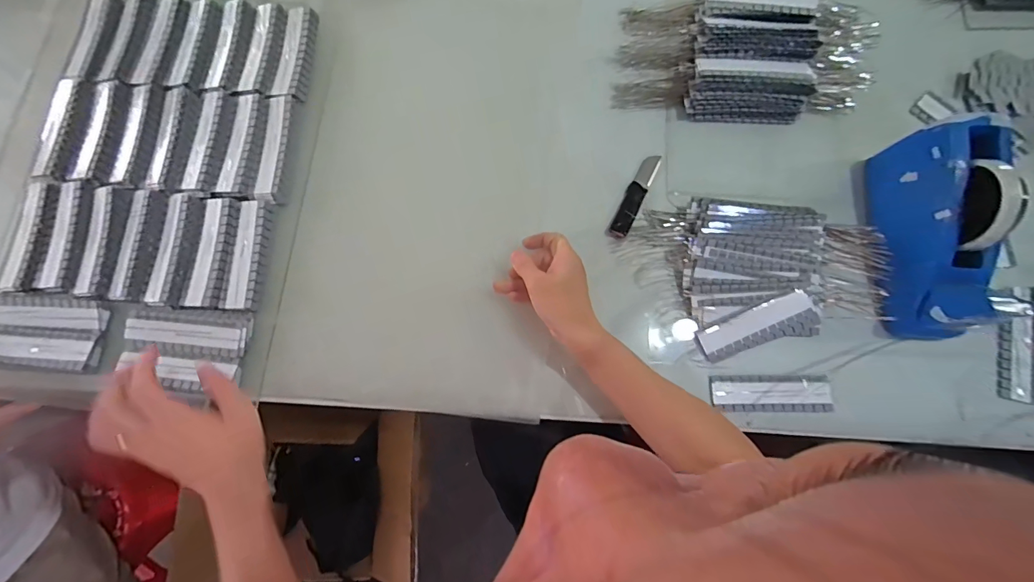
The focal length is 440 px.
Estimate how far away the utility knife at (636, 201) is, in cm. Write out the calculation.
Opposite edges: (655, 155), (616, 238)
Real span across the view: about 11.1 cm
Span in the image = sqrt((655 - 616)^2 + (238 - 155)^2) = 92 px
Depth = focal length * real span / span in the image = 440 * 11.1 / 92 = 53.1 cm
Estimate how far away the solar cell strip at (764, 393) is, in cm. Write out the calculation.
Opposite edges: (709, 393), (831, 393)
Real span across the view: about 13.3 cm
Span in the image = 831 - 709 = 122 px
Depth = focal length * real span / span in the image = 440 * 13.3 / 122 = 48.0 cm
